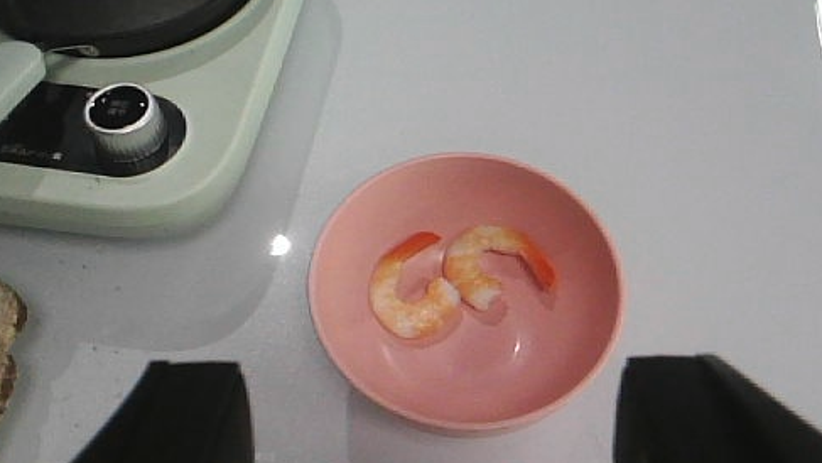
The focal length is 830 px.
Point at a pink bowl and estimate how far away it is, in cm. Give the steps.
Location: (505, 364)
Endpoints: (327, 221), (603, 360)
Span in the image = sqrt((603 - 327)**2 + (360 - 221)**2) = 309 px
Physical span ~ 13.1 cm
Depth = focal length * physical span / span in the image = 830 * 13.1 / 309 = 35.2 cm
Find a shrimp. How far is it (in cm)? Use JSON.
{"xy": [411, 318], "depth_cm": 39.0}
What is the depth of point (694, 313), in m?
0.410
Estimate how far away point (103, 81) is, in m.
0.418
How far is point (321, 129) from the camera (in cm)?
47.9
